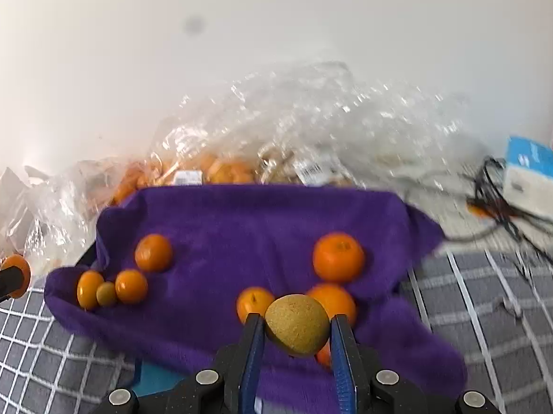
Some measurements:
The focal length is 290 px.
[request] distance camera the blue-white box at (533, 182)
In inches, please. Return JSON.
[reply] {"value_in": 10.4}
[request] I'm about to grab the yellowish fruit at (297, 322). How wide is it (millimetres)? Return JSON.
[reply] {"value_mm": 27}
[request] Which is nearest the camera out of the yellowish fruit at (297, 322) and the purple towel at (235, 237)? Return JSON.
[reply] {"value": "yellowish fruit"}
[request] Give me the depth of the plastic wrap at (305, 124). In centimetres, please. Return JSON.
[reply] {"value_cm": 35.8}
